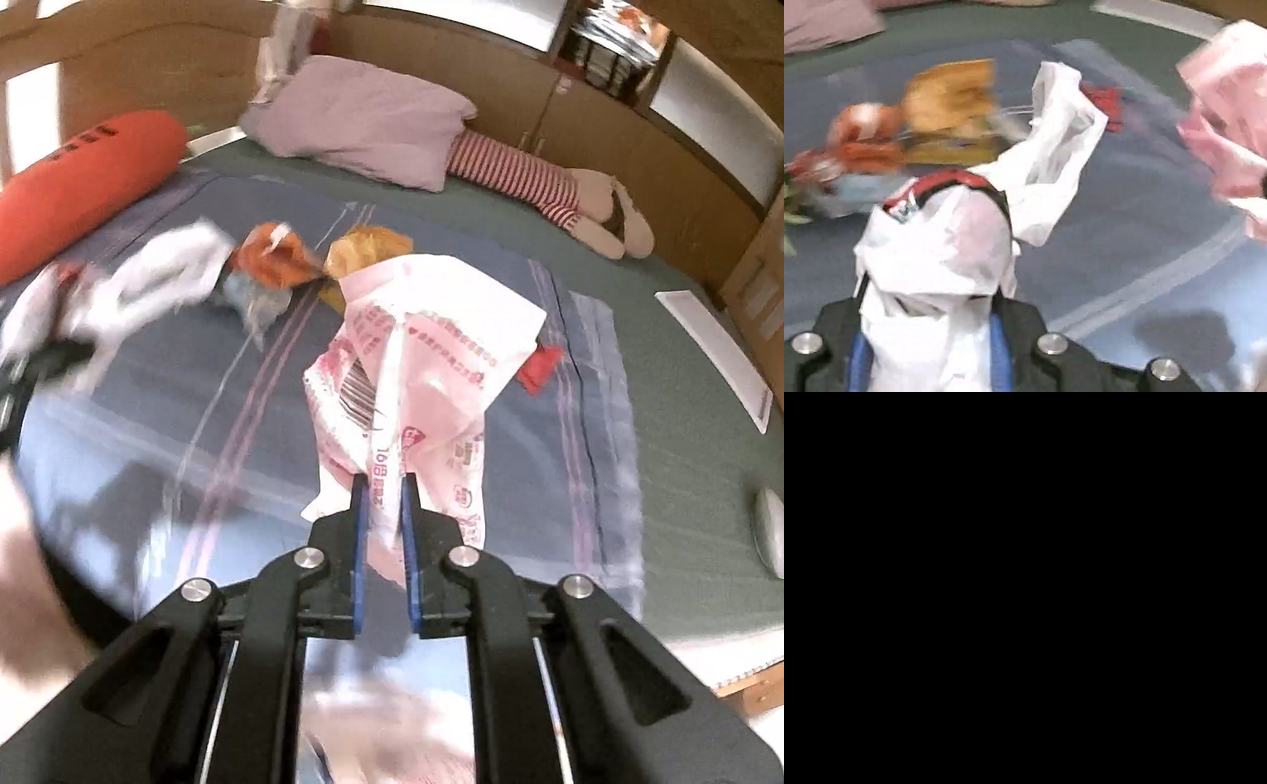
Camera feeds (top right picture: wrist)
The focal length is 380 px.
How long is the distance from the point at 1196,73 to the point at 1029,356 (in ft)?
0.512

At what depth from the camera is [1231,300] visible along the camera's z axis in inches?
12.74

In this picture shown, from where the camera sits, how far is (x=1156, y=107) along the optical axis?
0.584 meters

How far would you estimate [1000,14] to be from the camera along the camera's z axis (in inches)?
36.54

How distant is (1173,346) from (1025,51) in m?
0.602

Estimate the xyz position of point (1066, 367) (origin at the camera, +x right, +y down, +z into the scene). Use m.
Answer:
(0.010, 0.035, 0.074)

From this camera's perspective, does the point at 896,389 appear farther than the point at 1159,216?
No

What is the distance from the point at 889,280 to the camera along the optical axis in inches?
3.30

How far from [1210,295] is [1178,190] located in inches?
5.77

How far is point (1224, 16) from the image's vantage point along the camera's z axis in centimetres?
127.4

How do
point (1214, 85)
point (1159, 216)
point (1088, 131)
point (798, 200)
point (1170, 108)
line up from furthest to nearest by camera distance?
point (1170, 108) > point (1159, 216) > point (798, 200) > point (1214, 85) > point (1088, 131)

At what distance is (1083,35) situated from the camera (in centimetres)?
84.7

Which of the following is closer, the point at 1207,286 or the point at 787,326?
the point at 787,326

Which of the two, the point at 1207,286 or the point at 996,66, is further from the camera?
the point at 996,66

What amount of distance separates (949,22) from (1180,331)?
834mm

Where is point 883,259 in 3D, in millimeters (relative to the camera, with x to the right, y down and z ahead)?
(-34, 16, 87)

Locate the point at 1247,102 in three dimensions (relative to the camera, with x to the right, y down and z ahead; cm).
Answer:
(11.5, -4.3, 16.4)

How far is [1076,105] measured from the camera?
14.2 centimetres

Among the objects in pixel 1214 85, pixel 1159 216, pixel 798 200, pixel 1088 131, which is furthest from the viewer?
pixel 1159 216

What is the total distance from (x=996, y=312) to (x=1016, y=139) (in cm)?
32.8

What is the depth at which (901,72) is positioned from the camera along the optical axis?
1.984ft

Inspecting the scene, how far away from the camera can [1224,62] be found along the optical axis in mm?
161
